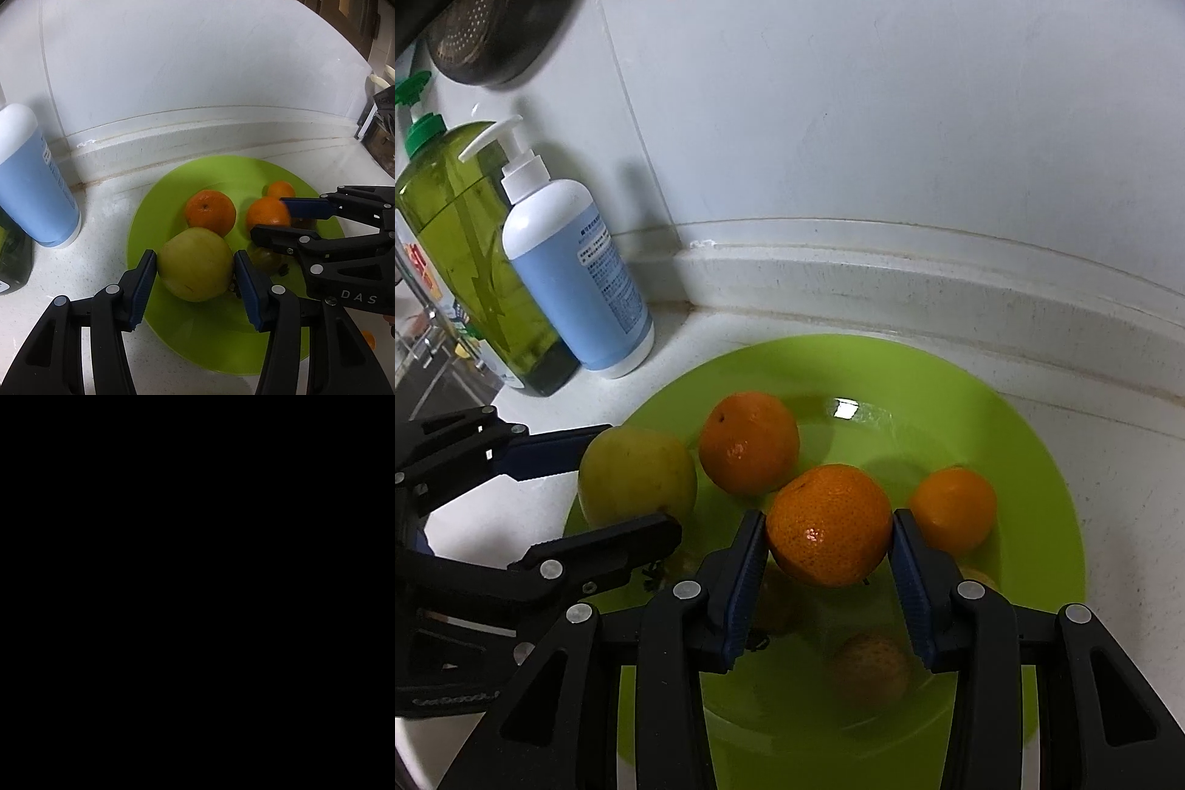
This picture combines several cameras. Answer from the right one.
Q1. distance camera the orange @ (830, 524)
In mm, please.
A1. 99

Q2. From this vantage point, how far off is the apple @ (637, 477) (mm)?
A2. 122

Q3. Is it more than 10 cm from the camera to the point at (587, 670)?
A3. No.

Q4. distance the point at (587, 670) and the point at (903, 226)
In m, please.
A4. 0.208

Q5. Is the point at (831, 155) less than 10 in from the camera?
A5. Yes.

